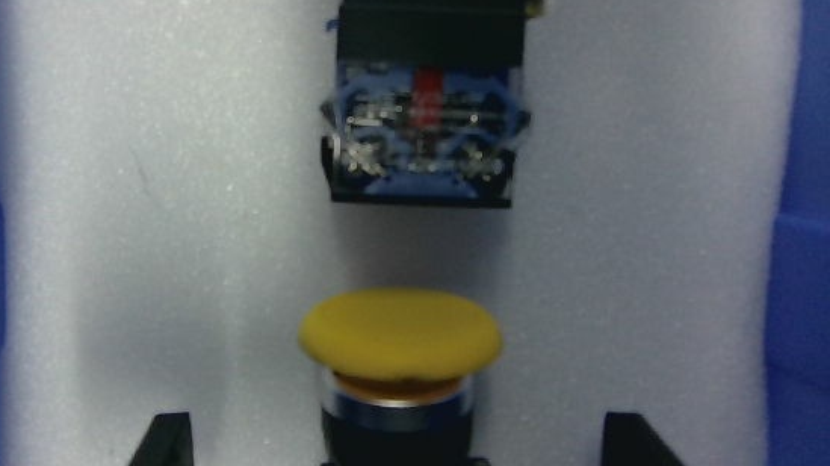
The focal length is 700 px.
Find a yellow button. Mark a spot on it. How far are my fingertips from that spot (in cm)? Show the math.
Where the fingertips would meet: at (404, 429), depth ≈ 16.0 cm
Yellow button: at (392, 335), depth ≈ 13.7 cm
Forward = object depth − fingertip depth = 13.7 − 16.0 = -2.3 cm
Right of the fingertips ≈ -0.4 cm
Down from the fingertips ≈ -2.7 cm
Distance = √(forward² + right² + down²) = √((-2.3)² + (-0.4)² + (-2.7)²) = 3.6 cm
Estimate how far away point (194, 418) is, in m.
0.164
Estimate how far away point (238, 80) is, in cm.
16.3
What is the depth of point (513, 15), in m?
0.126
